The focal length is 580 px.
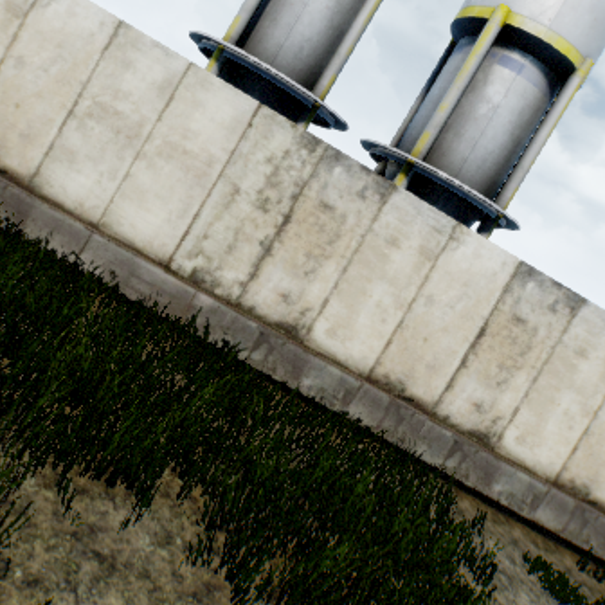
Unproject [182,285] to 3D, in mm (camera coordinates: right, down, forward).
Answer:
(-1862, -319, 9052)

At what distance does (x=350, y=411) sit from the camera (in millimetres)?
9770

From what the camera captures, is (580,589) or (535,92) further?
(535,92)

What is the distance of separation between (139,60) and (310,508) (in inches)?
256

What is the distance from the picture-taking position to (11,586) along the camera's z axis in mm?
3881

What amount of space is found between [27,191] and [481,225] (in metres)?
11.4

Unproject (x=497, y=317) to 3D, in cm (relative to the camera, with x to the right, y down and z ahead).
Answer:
(319, 18, 962)

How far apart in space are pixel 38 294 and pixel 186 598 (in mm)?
3818

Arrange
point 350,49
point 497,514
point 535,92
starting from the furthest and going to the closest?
point 535,92 → point 350,49 → point 497,514

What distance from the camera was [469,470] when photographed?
401 inches

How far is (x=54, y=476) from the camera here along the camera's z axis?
16.2 feet

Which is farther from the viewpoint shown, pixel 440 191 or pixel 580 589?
pixel 440 191

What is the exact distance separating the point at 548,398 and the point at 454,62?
9962 millimetres

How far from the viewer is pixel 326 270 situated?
9211 mm

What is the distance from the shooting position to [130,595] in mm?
4367

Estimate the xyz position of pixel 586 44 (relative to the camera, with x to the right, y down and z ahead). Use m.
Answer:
(7.50, -6.82, 14.32)

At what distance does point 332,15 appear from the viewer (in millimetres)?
13967

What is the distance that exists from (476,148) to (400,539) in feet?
36.6

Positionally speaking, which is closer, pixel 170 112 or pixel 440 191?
pixel 170 112

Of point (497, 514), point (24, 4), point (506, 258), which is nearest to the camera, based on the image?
point (24, 4)

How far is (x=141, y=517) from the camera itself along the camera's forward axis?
4.95 m

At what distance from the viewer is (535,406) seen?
10.0 m

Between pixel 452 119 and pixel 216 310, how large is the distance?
31.1 ft
